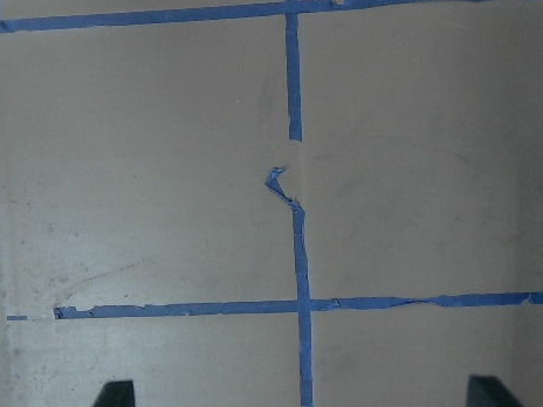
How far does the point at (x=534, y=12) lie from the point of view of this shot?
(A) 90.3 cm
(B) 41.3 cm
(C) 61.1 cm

(B) 41.3 cm

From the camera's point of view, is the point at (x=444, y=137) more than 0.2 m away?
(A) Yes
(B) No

(A) Yes

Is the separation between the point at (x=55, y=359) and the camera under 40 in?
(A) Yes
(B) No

(A) Yes

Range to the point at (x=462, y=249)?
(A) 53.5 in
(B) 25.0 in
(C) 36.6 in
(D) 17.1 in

(D) 17.1 in

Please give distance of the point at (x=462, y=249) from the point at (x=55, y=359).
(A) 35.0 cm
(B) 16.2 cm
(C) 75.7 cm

(A) 35.0 cm

